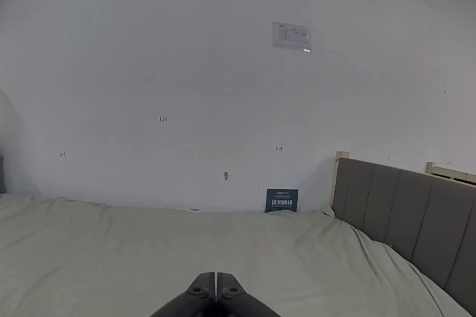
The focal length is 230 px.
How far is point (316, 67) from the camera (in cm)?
111.4
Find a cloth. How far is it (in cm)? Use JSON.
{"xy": [299, 255], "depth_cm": 67.4}
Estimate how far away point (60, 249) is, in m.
0.601
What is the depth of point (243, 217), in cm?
105.4
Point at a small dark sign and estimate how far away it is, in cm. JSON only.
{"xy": [278, 199], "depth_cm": 121.8}
